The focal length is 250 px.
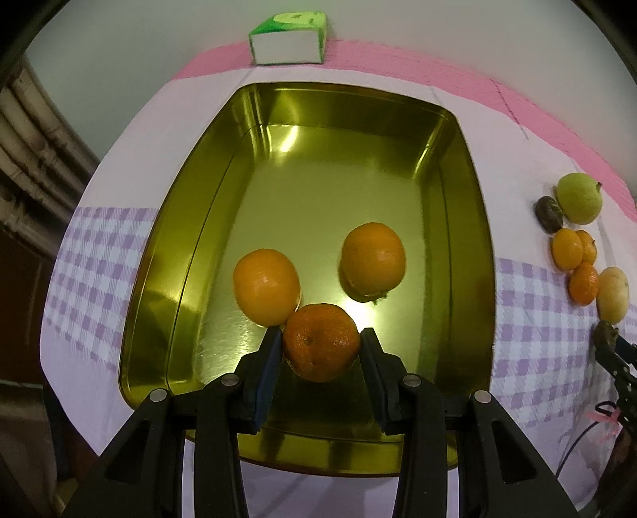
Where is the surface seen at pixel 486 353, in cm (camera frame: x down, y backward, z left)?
(3.9, -9.0, -7.8)

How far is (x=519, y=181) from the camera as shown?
0.597 feet

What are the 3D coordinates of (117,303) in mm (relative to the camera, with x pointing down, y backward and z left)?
(26, -142, 157)

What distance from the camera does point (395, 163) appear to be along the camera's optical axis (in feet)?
0.587

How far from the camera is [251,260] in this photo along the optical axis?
118mm

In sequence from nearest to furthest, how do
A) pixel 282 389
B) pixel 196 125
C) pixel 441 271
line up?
pixel 282 389 → pixel 441 271 → pixel 196 125

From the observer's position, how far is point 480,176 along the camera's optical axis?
7.09 inches

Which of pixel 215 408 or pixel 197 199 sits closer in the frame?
pixel 215 408

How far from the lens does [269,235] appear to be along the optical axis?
0.157 metres

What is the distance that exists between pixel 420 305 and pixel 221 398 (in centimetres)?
12.3

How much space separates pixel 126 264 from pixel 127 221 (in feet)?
0.143

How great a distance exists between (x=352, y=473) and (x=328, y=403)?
53 millimetres

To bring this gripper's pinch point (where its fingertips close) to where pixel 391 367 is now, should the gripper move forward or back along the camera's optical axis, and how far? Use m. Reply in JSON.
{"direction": "back", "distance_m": 0.045}

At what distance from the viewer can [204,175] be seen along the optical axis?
14.4cm

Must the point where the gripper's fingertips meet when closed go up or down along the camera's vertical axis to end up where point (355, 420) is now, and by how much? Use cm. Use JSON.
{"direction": "down", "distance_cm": 5.2}

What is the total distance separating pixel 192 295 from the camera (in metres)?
0.143

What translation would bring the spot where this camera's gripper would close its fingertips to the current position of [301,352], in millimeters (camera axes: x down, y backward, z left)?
(0, 31, 8)

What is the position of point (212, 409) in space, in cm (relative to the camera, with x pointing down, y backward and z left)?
(4.3, -6.1, 3.3)

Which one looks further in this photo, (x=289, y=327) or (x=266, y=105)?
(x=266, y=105)

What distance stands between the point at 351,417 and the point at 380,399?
0.063 metres

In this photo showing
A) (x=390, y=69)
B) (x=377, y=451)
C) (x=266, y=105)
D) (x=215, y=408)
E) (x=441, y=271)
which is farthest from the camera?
(x=390, y=69)

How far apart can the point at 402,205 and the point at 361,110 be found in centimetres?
8.6

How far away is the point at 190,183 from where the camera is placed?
0.428ft

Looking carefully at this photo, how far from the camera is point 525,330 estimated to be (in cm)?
13.4

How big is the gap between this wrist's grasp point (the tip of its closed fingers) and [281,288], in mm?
33

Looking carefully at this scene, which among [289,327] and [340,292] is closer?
[289,327]

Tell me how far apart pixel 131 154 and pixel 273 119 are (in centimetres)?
17.6
